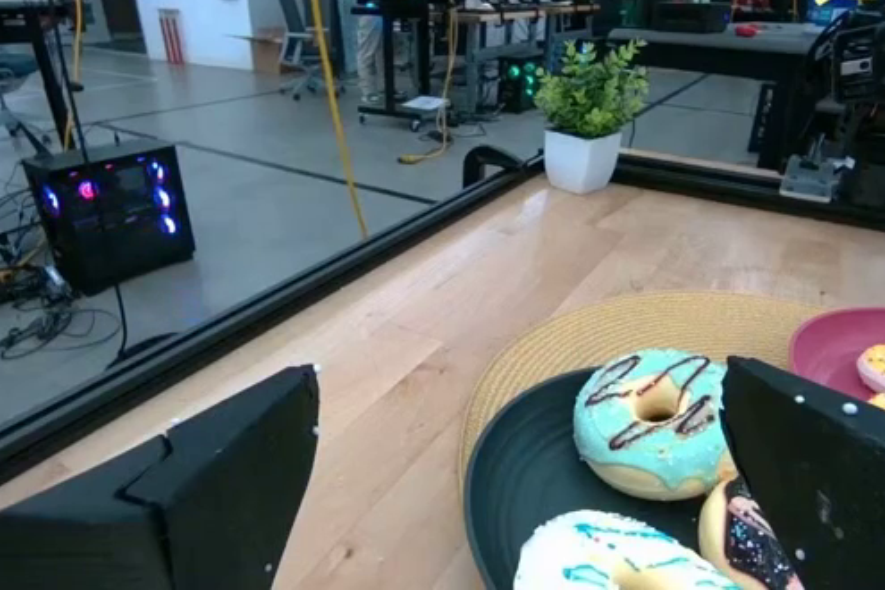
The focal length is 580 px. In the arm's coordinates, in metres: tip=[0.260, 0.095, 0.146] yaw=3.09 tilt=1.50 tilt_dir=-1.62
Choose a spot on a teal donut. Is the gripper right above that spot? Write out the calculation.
Teal donut: pixel (649, 399)
Going straight down, the gripper lands: below the picture
Error right in the picture ~ 0.085 m
Error up in the picture ~ 0.142 m
Picture right, in the arm's axes = (cos(yaw), sin(yaw)) = (cos(3.09), sin(3.09)) = (-0.999, 0.052)
Picture up, in the arm's axes = (-sin(yaw), cos(yaw)) = (-0.052, -0.999)
Move = error right * picture right + error up * picture up = 0.085 * (-0.999, 0.052) + 0.142 * (-0.052, -0.999) = (-0.092, -0.137) m
Target = tip + move = (0.260, 0.095) + (-0.092, -0.137) = (0.168, -0.042) m
Length of the move = sqrt((-0.092)**2 + (-0.137)**2) = 0.165 m
Lined up (within 0.02 m)? 0.165 >= 0.02, so no
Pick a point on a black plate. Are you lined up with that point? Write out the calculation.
Black plate: pixel (531, 481)
Going straight down, the gripper lands: below the picture
Error right in the picture ~ 0.028 m
Error up in the picture ~ 0.119 m
Picture right, in the arm's axes = (cos(yaw), sin(yaw)) = (cos(3.09), sin(3.09)) = (-0.999, 0.052)
Picture up, in the arm's axes = (-sin(yaw), cos(yaw)) = (-0.052, -0.999)
Move = error right * picture right + error up * picture up = 0.028 * (-0.999, 0.052) + 0.119 * (-0.052, -0.999) = (-0.034, -0.117) m
Target = tip + move = (0.260, 0.095) + (-0.034, -0.117) = (0.226, -0.022) m
Length of the move = sqrt((-0.034)**2 + (-0.117)**2) = 0.122 m
Lined up (within 0.02 m)? 0.122 >= 0.02, so no
